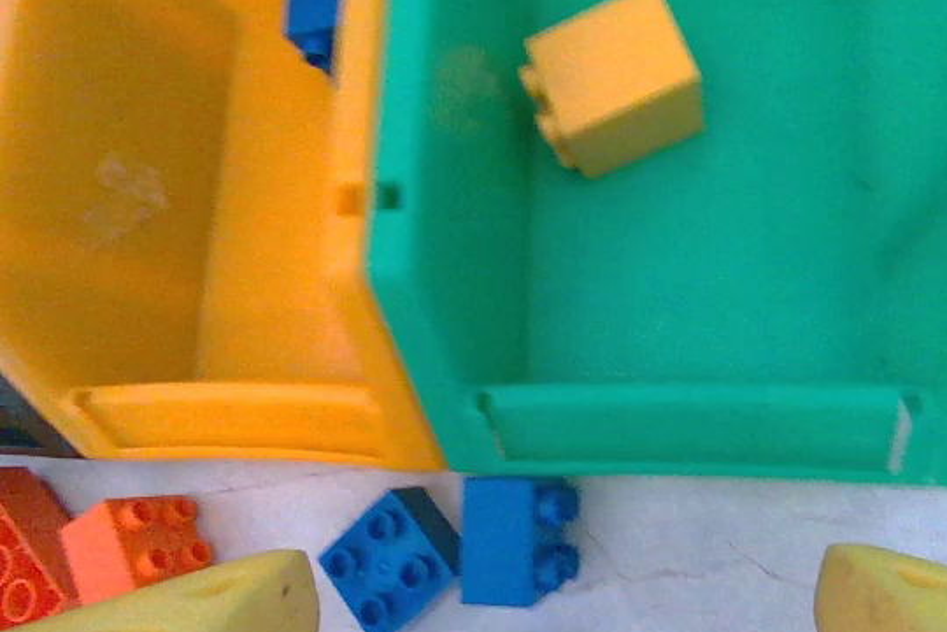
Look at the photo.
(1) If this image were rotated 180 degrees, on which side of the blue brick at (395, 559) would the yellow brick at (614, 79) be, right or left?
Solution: Left.
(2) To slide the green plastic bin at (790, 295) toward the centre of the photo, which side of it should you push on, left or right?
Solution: Right.
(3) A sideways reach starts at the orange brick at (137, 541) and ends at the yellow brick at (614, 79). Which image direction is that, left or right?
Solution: Right.
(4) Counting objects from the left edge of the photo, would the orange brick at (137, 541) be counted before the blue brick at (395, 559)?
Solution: Yes.
